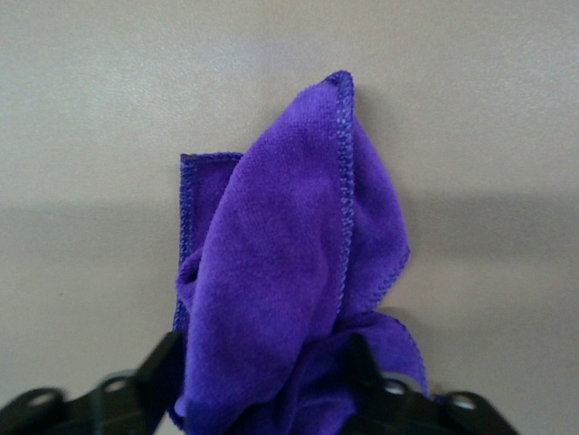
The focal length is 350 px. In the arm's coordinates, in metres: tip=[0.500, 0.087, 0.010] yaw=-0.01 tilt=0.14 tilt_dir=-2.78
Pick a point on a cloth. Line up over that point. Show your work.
Cloth: at (294, 244)
Going straight down, the gripper lands at: (268, 346)
Gap right in the image: about 0.015 m
Gap up in the image: about 0.057 m
Image right, in the arm's axes = (cos(yaw), sin(yaw)) = (cos(-0.01), sin(-0.01)) = (1.000, -0.010)
Image up, in the arm's axes = (-sin(yaw), cos(yaw)) = (0.010, 1.000)
Move = gap right * image right + gap up * image up = 0.015 * (1.000, -0.010) + 0.057 * (0.010, 1.000) = (0.016, 0.057) m
Goal = tip + move = (0.500, 0.087) + (0.016, 0.057) = (0.516, 0.144) m
Distance to move = sqrt(0.016^2 + 0.057^2) = 0.059 m
Lined up before moving (within 0.02 m)? 0.059 >= 0.02, so no
